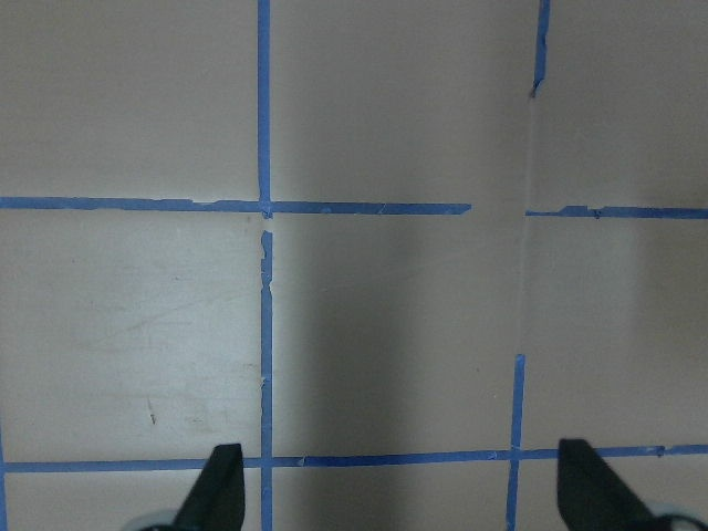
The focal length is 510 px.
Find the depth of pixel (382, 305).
0.475 meters

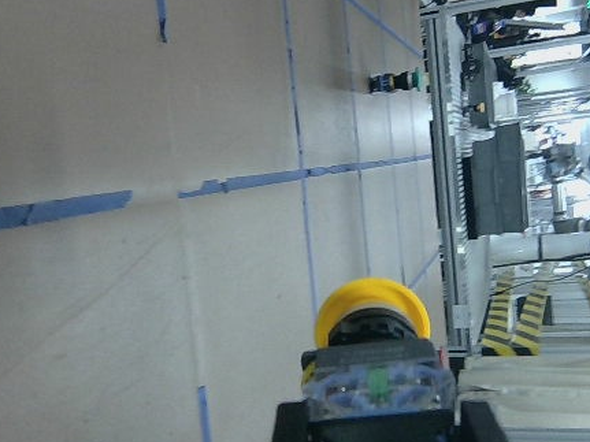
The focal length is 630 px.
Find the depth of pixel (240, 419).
0.502 meters

